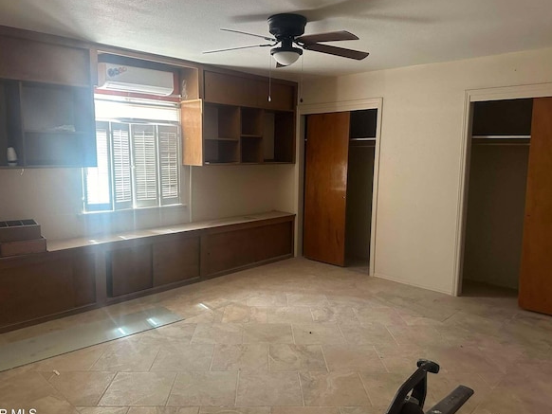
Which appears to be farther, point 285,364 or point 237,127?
point 237,127

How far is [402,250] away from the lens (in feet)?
16.5

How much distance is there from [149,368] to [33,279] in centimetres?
147

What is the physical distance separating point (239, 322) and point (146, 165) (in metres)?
2.17

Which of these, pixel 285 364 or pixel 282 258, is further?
pixel 282 258

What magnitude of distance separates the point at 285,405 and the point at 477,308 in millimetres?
2641

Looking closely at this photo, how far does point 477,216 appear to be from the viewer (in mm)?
5143

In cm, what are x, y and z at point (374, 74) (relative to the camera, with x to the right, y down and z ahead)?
(120, -163, 511)

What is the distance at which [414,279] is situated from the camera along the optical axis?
16.3 ft

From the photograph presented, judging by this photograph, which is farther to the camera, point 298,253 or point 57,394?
point 298,253

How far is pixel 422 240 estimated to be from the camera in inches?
191

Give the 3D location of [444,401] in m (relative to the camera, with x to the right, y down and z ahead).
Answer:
(0.61, 0.70, 1.51)

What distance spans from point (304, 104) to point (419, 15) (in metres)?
2.93

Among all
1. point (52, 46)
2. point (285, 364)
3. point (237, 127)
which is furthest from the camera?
point (237, 127)

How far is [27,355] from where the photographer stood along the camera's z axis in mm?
3053

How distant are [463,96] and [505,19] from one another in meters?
1.40

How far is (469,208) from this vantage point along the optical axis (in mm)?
5192

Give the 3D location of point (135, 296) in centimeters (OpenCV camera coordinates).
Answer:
(-150, 95, 434)

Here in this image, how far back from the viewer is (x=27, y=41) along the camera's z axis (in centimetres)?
348

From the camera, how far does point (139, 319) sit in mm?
3792

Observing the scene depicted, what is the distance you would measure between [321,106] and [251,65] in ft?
4.15

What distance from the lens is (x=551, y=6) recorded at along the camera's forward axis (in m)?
2.79

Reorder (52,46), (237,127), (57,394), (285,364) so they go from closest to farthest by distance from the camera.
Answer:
(57,394)
(285,364)
(52,46)
(237,127)
